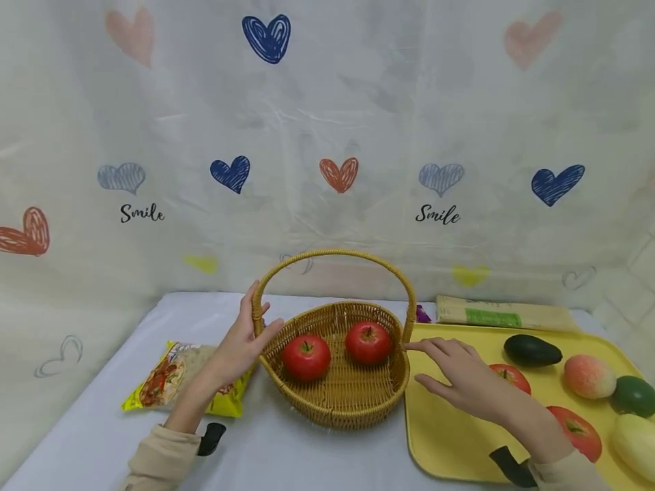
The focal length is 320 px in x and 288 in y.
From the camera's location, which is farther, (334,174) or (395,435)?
(334,174)

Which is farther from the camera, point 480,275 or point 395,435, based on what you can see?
point 480,275

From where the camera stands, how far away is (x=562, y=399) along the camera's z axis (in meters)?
0.529

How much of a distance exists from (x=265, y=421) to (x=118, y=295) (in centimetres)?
41.1

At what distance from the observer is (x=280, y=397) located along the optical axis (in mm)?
558

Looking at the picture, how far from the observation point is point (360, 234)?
0.689 m

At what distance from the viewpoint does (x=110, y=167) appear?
57.7 centimetres

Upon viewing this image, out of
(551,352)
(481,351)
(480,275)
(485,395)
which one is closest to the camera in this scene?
(485,395)

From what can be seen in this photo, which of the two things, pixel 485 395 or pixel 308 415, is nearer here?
pixel 485 395

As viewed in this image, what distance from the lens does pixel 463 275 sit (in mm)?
701

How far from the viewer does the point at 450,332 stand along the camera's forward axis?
25.87 inches

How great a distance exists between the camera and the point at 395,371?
0.575 meters

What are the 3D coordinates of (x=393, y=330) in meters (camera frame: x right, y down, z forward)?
(0.123, 0.178, 0.596)

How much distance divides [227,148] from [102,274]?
1.172 ft

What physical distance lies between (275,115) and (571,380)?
2.378ft

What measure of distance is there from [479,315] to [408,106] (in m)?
0.491

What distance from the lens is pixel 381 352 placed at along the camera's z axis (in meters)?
0.577

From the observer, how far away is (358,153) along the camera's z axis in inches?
23.77

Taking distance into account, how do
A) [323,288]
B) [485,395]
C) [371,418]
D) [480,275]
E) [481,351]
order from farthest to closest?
[323,288] > [480,275] > [481,351] > [371,418] > [485,395]

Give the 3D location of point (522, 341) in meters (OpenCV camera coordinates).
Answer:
(0.362, 0.198, 0.576)

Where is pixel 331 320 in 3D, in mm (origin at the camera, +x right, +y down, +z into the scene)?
(9, 173, 670)

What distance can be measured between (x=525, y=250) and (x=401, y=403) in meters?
0.412

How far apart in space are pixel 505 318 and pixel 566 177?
0.330 metres
